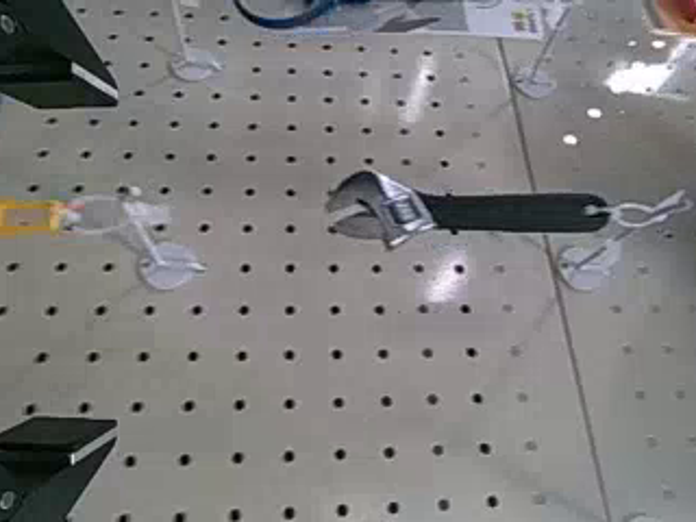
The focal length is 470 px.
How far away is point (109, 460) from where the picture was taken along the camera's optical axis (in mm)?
252

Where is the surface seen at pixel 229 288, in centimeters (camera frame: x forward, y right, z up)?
(29.9, -7.6, -1.7)

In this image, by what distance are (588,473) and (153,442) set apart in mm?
254

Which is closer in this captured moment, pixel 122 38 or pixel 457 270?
pixel 457 270

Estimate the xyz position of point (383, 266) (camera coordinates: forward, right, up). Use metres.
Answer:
(0.319, 0.024, -0.004)

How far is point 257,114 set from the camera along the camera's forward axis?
0.36 metres

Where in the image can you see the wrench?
[373, 209]

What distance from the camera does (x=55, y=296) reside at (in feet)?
0.93

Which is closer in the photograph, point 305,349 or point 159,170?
point 305,349

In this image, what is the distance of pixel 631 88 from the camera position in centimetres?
41.8

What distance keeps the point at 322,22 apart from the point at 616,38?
0.31m

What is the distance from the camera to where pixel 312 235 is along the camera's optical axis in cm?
32.1

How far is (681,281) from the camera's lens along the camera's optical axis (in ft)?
1.13

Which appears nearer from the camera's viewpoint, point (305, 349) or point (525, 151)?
point (305, 349)

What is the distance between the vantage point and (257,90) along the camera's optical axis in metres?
0.37

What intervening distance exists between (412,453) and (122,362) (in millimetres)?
178

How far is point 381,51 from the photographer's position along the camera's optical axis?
0.40m

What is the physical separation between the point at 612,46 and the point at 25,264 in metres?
0.51
